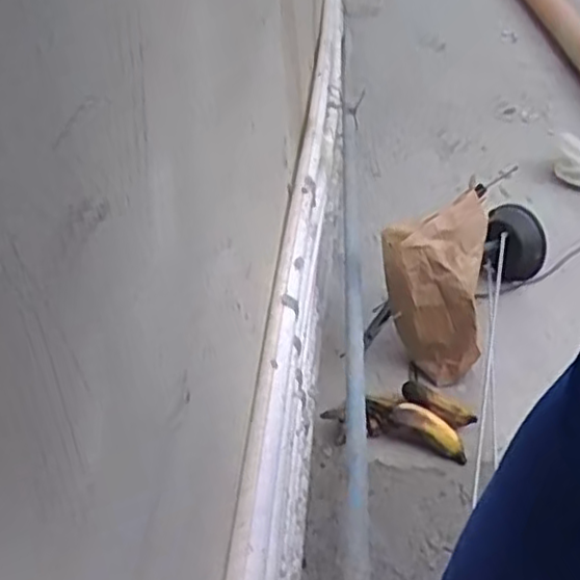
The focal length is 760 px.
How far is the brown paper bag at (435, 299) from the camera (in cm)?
97.9
